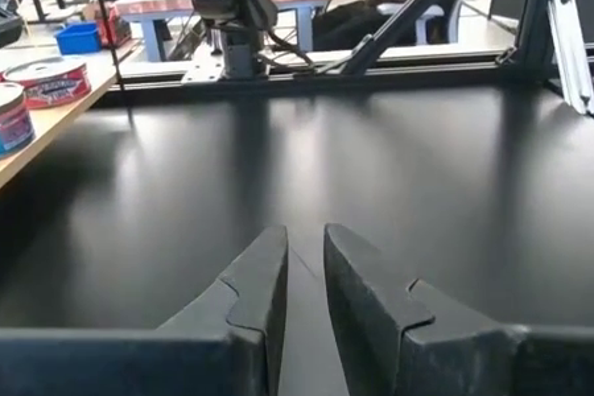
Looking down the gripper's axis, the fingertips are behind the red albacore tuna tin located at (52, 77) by 0.349 m.
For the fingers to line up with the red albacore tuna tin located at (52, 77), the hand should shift 0.238 m left.
